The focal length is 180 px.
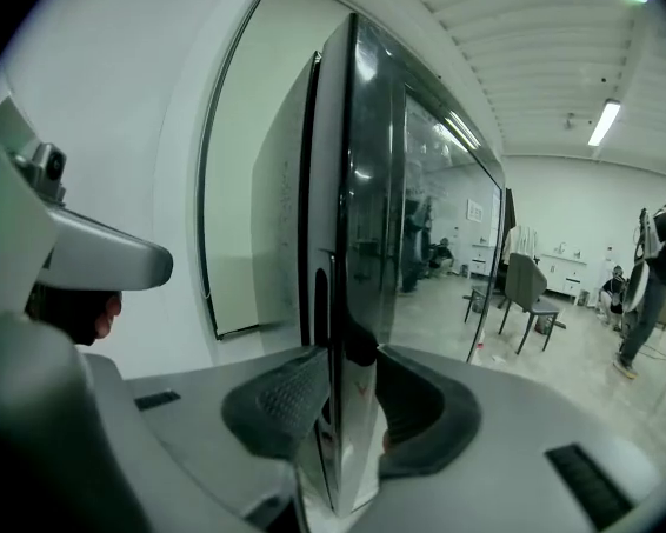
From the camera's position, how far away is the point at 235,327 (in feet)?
2.48

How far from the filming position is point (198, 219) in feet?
1.86

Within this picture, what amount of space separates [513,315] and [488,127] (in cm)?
282.7

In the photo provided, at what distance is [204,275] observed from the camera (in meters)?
0.62

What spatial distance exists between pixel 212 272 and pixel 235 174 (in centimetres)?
38.8

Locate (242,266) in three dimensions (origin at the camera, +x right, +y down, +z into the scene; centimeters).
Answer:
(-37.6, 0.3, 71.6)

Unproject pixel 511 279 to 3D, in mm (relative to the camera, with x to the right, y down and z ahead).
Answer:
(1527, 140, 1110)

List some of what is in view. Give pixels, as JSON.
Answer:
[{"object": "fridge door", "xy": [359, 235]}]

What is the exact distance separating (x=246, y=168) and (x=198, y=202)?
224 mm

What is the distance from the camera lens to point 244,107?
0.53 m

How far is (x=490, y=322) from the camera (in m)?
1.50

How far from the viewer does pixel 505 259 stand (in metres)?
2.05

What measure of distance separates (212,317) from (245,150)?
67.1 centimetres

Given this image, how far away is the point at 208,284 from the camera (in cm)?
63.8

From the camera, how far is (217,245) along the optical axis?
2.099 ft
